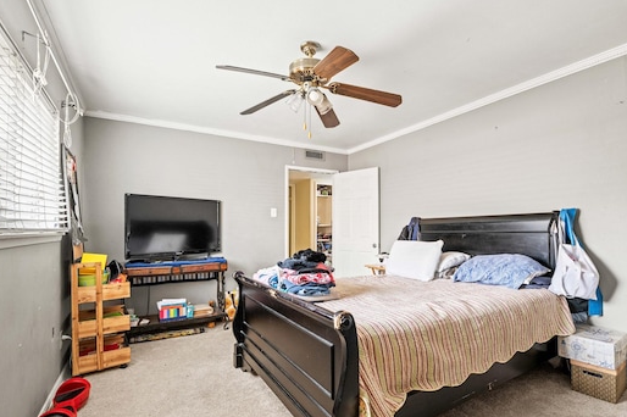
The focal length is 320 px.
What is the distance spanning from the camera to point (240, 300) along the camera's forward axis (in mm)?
2775

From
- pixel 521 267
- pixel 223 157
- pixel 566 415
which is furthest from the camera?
pixel 223 157

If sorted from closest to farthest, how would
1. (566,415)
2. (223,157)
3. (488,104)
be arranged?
(566,415), (488,104), (223,157)

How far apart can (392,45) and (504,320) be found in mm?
2041

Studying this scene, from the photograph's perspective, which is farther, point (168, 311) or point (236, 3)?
point (168, 311)

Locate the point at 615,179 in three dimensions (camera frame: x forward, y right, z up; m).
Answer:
(2.35, 2.31, 0.22)

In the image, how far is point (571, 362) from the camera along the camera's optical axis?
86.0 inches

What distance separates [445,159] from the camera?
12.3 ft

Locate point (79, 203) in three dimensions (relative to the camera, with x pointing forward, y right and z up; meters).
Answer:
(3.50, -2.37, 0.04)

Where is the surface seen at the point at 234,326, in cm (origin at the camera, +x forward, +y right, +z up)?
(275, -66, -101)

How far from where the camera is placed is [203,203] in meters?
4.30

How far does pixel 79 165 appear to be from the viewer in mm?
3615

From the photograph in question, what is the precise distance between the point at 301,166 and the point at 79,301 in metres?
3.23

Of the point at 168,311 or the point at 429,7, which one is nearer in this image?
the point at 429,7

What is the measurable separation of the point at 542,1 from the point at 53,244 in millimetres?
3615

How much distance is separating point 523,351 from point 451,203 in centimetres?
191

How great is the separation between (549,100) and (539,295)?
1.74 meters

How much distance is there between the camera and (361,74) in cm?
285

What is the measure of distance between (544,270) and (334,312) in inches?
85.0

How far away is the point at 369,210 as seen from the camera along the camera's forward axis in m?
4.82

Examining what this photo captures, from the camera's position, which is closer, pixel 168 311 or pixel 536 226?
pixel 536 226

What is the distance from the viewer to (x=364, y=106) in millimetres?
3605

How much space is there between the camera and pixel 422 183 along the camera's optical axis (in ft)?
13.3
